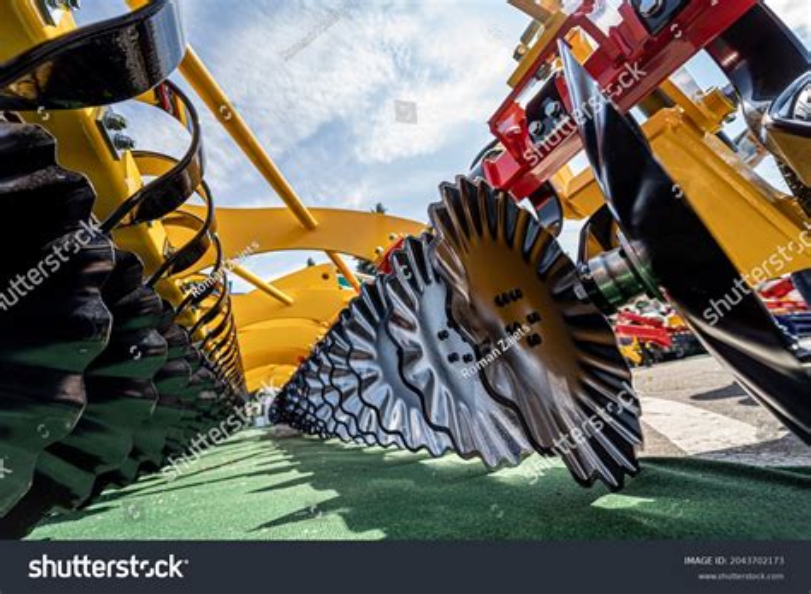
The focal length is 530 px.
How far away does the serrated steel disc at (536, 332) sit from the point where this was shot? Somewhere near 0.769 metres.
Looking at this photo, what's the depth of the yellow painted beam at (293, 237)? Estimated at 1.902 metres.
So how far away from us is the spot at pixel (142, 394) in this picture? Estimated at 0.636 metres.
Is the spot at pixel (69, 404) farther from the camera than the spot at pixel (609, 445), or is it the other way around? It would be the spot at pixel (609, 445).
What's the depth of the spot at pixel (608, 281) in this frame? It's about 0.643 metres away.
